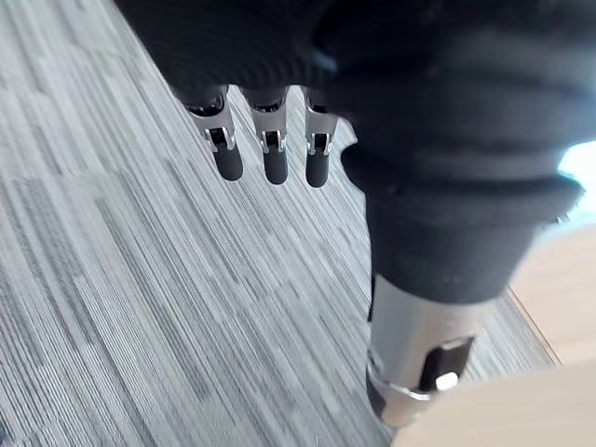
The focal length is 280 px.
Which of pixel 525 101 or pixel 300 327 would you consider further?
pixel 300 327

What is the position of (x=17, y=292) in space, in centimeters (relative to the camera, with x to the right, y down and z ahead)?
(-50.5, 10.8, 48.9)

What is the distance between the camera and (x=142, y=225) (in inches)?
27.28

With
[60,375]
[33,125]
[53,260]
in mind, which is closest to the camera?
[60,375]

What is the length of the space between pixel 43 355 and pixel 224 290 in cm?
36.7

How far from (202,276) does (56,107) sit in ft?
1.81

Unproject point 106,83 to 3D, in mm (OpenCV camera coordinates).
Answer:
(-593, -439, 840)

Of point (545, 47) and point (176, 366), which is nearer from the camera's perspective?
point (545, 47)

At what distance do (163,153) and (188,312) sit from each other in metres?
0.49

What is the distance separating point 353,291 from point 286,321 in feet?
1.30

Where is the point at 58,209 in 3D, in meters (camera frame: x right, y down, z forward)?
(-0.523, -0.045, 0.595)

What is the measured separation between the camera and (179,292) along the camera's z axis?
0.68 meters

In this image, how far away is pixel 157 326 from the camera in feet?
2.00

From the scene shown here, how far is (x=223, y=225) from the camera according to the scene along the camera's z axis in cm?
86.5

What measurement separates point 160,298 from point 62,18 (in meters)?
0.93

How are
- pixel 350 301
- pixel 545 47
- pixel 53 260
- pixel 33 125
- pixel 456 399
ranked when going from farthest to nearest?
pixel 350 301
pixel 456 399
pixel 33 125
pixel 53 260
pixel 545 47

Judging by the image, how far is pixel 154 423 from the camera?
1.739ft

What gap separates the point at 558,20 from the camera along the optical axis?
0.115 ft

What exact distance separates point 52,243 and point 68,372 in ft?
0.82

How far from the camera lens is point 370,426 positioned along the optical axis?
0.86 metres

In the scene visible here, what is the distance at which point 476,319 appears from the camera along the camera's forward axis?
53 mm

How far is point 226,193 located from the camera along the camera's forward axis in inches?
37.07
